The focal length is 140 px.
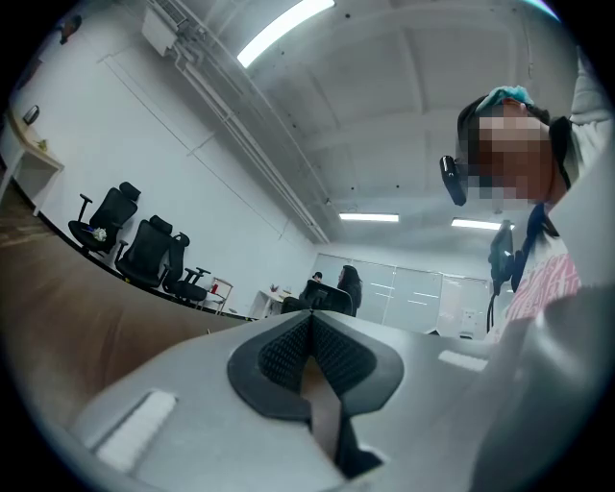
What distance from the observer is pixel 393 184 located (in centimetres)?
279.2

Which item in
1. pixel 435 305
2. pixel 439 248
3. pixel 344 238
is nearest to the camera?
pixel 435 305

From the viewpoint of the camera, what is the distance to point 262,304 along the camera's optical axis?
3.04 metres

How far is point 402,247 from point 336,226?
1940 millimetres

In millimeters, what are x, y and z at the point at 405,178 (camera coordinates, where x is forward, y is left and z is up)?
(2521, -2002, 1309)

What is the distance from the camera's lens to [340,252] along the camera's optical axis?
13.147 ft

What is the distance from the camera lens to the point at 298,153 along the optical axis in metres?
2.95

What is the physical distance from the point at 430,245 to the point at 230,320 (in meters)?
4.12

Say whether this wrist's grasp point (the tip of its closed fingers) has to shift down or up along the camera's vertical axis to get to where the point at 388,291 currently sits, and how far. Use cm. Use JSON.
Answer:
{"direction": "down", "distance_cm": 105.9}

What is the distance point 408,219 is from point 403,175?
1.23 m

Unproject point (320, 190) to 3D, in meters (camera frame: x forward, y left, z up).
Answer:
(3.610, -0.300, 1.315)

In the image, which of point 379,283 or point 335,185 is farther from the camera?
point 335,185

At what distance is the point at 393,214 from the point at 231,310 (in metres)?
3.51

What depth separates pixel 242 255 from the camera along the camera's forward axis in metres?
2.65

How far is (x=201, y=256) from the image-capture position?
2.03 meters

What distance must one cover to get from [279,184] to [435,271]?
3.85 m

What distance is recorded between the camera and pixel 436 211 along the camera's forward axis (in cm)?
264.4

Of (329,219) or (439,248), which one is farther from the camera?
(329,219)

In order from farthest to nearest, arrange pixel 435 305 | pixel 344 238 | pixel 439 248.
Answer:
pixel 344 238
pixel 439 248
pixel 435 305

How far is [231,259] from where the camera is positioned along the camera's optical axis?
246.2 centimetres

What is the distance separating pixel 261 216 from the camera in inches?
117.14

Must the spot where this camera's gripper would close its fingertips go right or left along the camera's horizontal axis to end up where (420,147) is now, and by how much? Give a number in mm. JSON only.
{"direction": "right", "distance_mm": 1948}

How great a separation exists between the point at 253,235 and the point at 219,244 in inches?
27.99

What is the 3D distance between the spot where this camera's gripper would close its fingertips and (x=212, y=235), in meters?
2.62

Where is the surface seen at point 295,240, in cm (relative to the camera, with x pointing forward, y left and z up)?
(388.5, 36.0, 2.5)

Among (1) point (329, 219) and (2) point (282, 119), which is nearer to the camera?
(2) point (282, 119)

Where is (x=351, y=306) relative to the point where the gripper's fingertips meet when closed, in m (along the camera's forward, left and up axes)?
(0.670, -0.237, -0.321)
